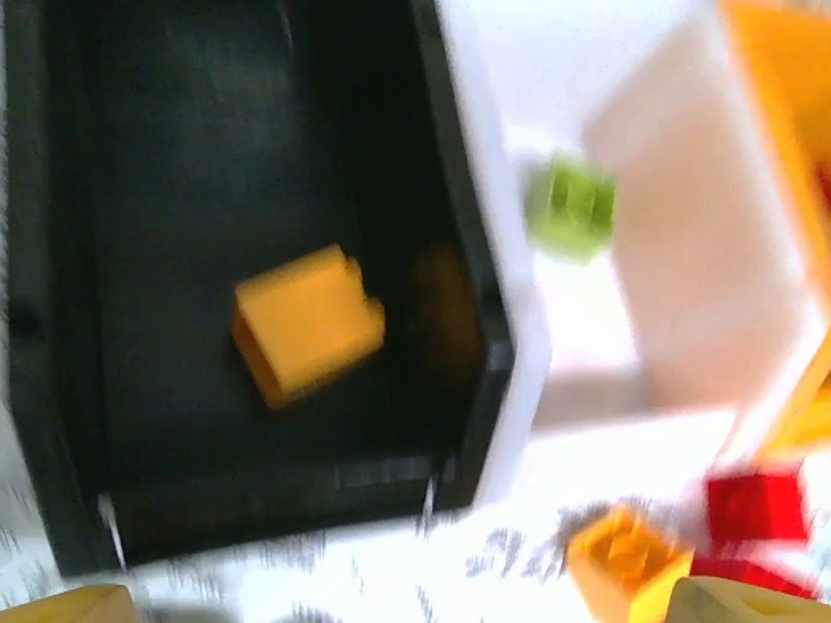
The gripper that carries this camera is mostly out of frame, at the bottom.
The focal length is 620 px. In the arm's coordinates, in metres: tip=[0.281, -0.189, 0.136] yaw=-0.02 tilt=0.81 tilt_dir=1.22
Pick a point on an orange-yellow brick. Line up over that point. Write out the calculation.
Orange-yellow brick: at (305, 326)
Where the gripper would land: (280, 593)
Error right in the image ≈ -0.001 m
Error up in the image ≈ 0.081 m
Image right, in the arm's axes = (cos(yaw), sin(yaw)) = (cos(-0.02), sin(-0.02)) = (1.000, -0.020)
Image up, in the arm's axes = (-sin(yaw), cos(yaw)) = (0.020, 1.000)
Move = error right · image right + error up · image up = -0.001 · (1.000, -0.020) + 0.081 · (0.020, 1.000) = (0.001, 0.081) m
Target = tip + move = (0.281, -0.189) + (0.001, 0.081) = (0.282, -0.108) m
Length of the move = √(0.001² + 0.081²) = 0.081 m
Lined up before moving (within 0.02 m)? 0.081 ≥ 0.02, so no
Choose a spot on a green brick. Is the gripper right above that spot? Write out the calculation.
Green brick: at (572, 207)
Where the gripper would land: (280, 593)
Error right in the image ≈ 0.111 m
Error up in the image ≈ 0.151 m
Image right, in the arm's axes = (cos(yaw), sin(yaw)) = (cos(-0.02), sin(-0.02)) = (1.000, -0.020)
Image up, in the arm's axes = (-sin(yaw), cos(yaw)) = (0.020, 1.000)
Move = error right · image right + error up · image up = 0.111 · (1.000, -0.020) + 0.151 · (0.020, 1.000) = (0.114, 0.149) m
Target = tip + move = (0.281, -0.189) + (0.114, 0.149) = (0.395, -0.040) m
Length of the move = √(0.114² + 0.149²) = 0.188 m
Lined up (within 0.02 m)? 0.188 ≥ 0.02, so no
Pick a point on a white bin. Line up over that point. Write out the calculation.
White bin: at (671, 239)
Where the gripper would land: (280, 593)
Error right in the image ≈ 0.148 m
Error up in the image ≈ 0.136 m
Image right, in the arm's axes = (cos(yaw), sin(yaw)) = (cos(-0.02), sin(-0.02)) = (1.000, -0.020)
Image up, in the arm's axes = (-sin(yaw), cos(yaw)) = (0.020, 1.000)
Move = error right · image right + error up · image up = 0.148 · (1.000, -0.020) + 0.136 · (0.020, 1.000) = (0.151, 0.133) m
Target = tip + move = (0.281, -0.189) + (0.151, 0.133) = (0.432, -0.056) m
Length of the move = √(0.151² + 0.133²) = 0.201 m
Lined up before moving (within 0.02 m)? 0.201 ≥ 0.02, so no
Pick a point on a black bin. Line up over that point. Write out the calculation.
Black bin: at (51, 318)
Where the gripper would land: (280, 593)
Error right in the image ≈ -0.064 m
Error up in the image ≈ 0.060 m
Image right, in the arm's axes = (cos(yaw), sin(yaw)) = (cos(-0.02), sin(-0.02)) = (1.000, -0.020)
Image up, in the arm's axes = (-sin(yaw), cos(yaw)) = (0.020, 1.000)
Move = error right · image right + error up · image up = -0.064 · (1.000, -0.020) + 0.060 · (0.020, 1.000) = (-0.063, 0.061) m
Target = tip + move = (0.281, -0.189) + (-0.063, 0.061) = (0.218, -0.128) m
Length of the move = √((-0.063)² + 0.061²) = 0.088 m
Lined up before moving (within 0.02 m)? 0.088 ≥ 0.02, so no
